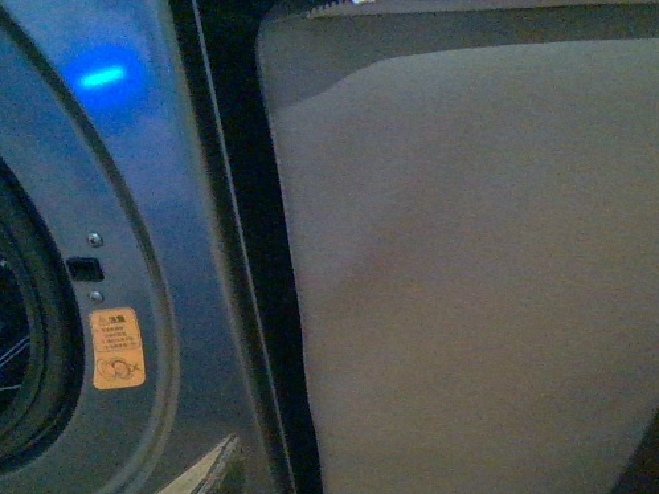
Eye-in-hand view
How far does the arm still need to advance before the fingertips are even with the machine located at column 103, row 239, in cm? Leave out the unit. 20.8
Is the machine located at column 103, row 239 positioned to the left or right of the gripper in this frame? left
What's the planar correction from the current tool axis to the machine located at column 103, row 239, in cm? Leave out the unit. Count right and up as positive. -18.3, -3.8
